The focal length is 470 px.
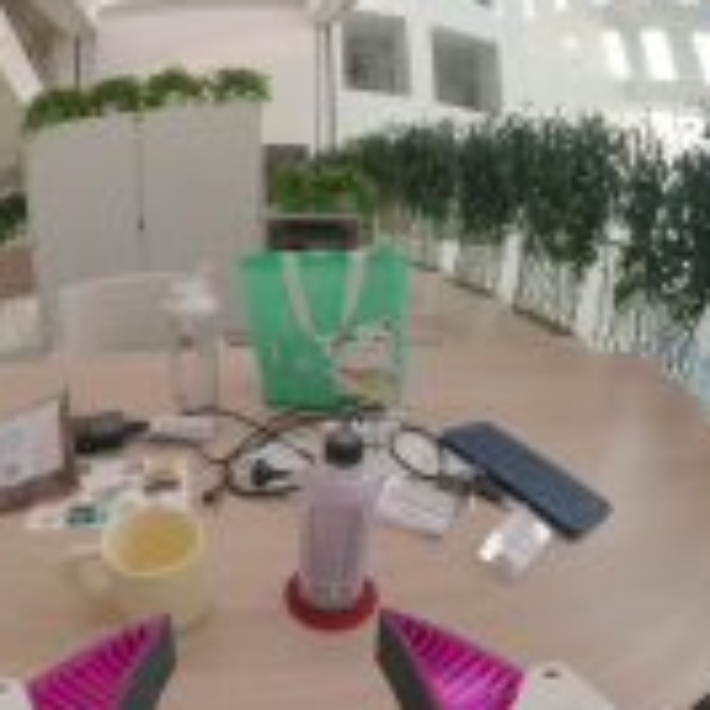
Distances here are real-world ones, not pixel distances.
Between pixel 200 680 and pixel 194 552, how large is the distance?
0.11m

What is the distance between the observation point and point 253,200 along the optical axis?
9.613ft

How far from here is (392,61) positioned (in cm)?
648.8

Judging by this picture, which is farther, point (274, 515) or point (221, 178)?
point (221, 178)

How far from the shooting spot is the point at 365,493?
0.36 meters

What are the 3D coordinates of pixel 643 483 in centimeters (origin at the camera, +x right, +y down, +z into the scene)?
(50.2, 18.4, 65.8)

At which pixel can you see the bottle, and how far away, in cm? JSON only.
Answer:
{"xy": [338, 525], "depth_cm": 35.7}

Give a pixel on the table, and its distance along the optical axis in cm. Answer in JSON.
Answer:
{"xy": [611, 621], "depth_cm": 38.5}

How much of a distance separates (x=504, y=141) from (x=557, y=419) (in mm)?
3039

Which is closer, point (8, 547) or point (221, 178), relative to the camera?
point (8, 547)

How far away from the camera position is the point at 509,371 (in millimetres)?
1084

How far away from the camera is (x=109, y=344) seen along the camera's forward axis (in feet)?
3.50

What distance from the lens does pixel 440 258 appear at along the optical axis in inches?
175.90

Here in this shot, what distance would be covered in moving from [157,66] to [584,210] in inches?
263.16

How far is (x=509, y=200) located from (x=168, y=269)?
2.51 m

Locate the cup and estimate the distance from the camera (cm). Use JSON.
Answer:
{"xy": [157, 552], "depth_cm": 38.8}

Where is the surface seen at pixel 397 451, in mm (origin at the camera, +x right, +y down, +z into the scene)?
(66, 140, 684)

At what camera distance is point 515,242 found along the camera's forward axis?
348.3 centimetres

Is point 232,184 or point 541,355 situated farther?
point 232,184

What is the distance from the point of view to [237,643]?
1.120 ft
